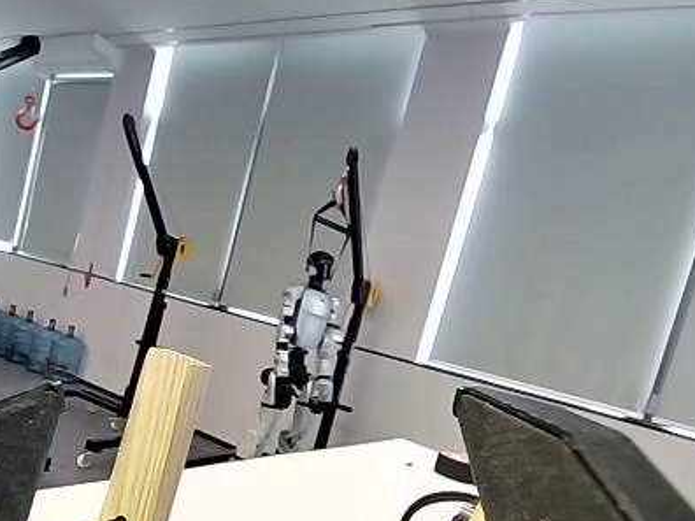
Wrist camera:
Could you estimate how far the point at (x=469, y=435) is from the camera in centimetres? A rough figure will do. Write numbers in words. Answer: Ten centimetres
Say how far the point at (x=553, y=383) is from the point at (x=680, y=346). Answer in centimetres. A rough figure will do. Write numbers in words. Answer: Forty-eight centimetres
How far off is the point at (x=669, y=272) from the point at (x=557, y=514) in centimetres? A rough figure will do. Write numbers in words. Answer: Two hundred seventy-one centimetres
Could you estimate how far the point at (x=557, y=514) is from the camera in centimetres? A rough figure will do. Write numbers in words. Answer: Seven centimetres
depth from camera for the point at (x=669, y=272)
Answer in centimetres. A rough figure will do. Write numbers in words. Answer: Two hundred forty-six centimetres
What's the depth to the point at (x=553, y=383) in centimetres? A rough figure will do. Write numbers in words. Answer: Two hundred fifty-two centimetres
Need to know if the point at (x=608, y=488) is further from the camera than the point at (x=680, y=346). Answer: No
